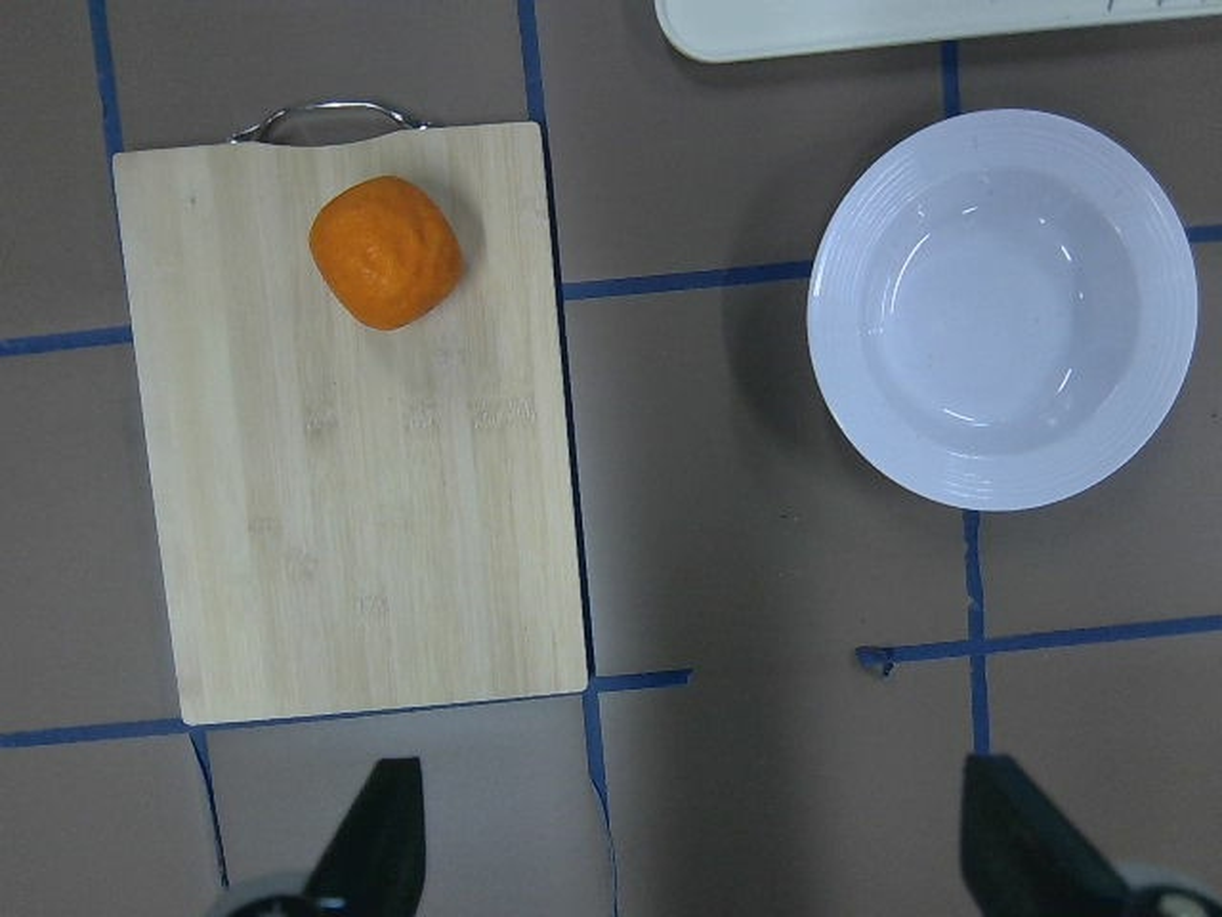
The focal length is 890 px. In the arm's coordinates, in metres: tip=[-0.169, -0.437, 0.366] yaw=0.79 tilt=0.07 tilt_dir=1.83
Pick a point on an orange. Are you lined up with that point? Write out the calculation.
Orange: pixel (384, 247)
Going straight down, the gripper lands at: (621, 523)
Offset right in the image ≈ -0.115 m
Offset up in the image ≈ 0.149 m
Image right, in the arm's axes = (cos(yaw), sin(yaw)) = (cos(0.79), sin(0.79)) = (0.704, 0.710)
Image up, in the arm's axes = (-sin(yaw), cos(yaw)) = (-0.710, 0.704)
Move = offset right · image right + offset up · image up = -0.115 · (0.704, 0.710) + 0.149 · (-0.710, 0.704) = (-0.187, 0.023) m
Goal = tip + move = (-0.169, -0.437) + (-0.187, 0.023) = (-0.356, -0.414) m
Distance to move = √((-0.187)² + 0.023²) = 0.188 m
Lined up (within 0.02 m)? 0.188 ≥ 0.02, so no
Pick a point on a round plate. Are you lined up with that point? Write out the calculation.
Round plate: pixel (1003, 304)
Going straight down, the gripper lands at: (621, 523)
Offset right in the image ≈ 0.228 m
Offset up in the image ≈ 0.126 m
Image right, in the arm's axes = (cos(yaw), sin(yaw)) = (cos(0.79), sin(0.79)) = (0.704, 0.710)
Image up, in the arm's axes = (-sin(yaw), cos(yaw)) = (-0.710, 0.704)
Move = offset right · image right + offset up · image up = 0.228 · (0.704, 0.710) + 0.126 · (-0.710, 0.704) = (0.071, 0.251) m
Goal = tip + move = (-0.169, -0.437) + (0.071, 0.251) = (-0.098, -0.186) m
Distance to move = √(0.071² + 0.251²) = 0.261 m
Lined up (within 0.02 m)? 0.261 ≥ 0.02, so no
